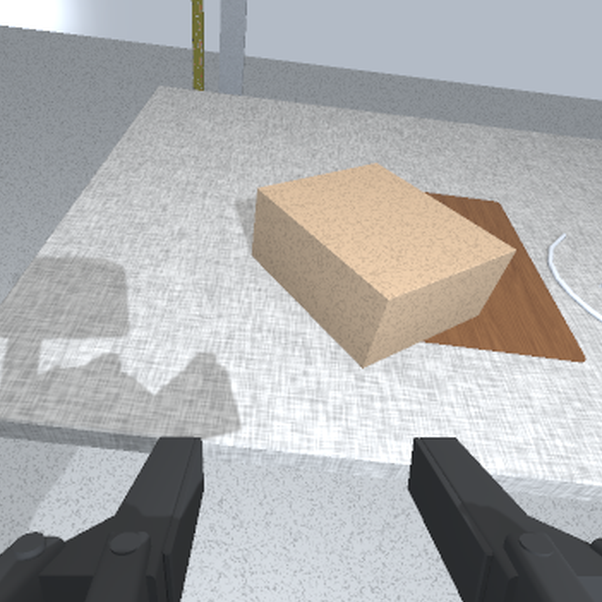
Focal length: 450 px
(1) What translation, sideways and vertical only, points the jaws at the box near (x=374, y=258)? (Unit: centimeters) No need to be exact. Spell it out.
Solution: nine centimetres right, one centimetre up
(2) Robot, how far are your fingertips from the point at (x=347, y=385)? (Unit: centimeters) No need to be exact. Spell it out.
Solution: thirty-one centimetres
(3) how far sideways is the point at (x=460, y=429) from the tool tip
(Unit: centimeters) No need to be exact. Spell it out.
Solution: sixteen centimetres right
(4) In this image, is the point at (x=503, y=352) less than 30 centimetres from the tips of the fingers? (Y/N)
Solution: N
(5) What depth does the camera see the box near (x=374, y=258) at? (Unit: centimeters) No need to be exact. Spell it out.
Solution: forty-one centimetres
